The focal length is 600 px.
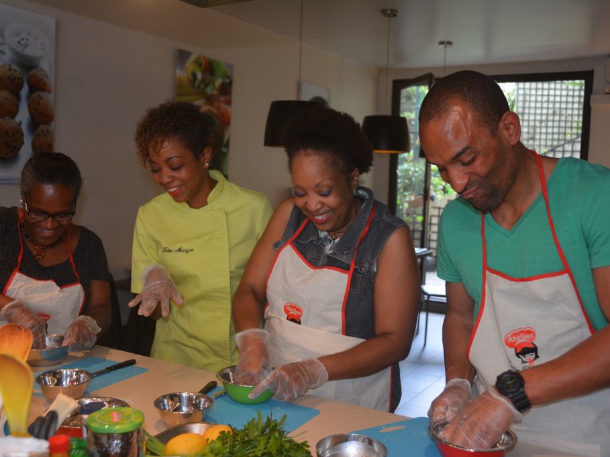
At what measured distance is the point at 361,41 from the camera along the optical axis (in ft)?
19.3

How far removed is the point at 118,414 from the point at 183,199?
117 cm

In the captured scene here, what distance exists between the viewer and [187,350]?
85.4 inches

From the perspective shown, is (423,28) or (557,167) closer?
(557,167)

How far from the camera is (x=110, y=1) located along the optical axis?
375 centimetres

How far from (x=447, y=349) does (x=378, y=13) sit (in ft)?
12.2

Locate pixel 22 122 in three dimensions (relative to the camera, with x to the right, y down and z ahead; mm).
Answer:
(-1554, -581, 3273)

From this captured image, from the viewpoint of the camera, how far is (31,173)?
2011 millimetres

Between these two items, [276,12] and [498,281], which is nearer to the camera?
[498,281]

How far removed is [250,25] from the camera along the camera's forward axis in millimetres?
5121

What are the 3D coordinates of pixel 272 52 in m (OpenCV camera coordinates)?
(-0.30, -1.61, 5.43)

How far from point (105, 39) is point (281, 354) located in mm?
2797

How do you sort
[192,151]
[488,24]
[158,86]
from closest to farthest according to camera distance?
[192,151] → [158,86] → [488,24]

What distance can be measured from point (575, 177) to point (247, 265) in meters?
1.04

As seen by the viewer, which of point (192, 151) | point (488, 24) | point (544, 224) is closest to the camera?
point (544, 224)

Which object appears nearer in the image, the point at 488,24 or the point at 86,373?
the point at 86,373

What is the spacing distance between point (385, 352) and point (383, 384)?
18cm

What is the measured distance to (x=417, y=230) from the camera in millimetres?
7341

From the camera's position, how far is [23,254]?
2083 mm

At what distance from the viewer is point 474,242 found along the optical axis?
158 centimetres

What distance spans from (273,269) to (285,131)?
44 cm

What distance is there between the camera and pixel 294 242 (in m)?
1.88

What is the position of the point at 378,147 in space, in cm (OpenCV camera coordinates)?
(60, -65, 481)
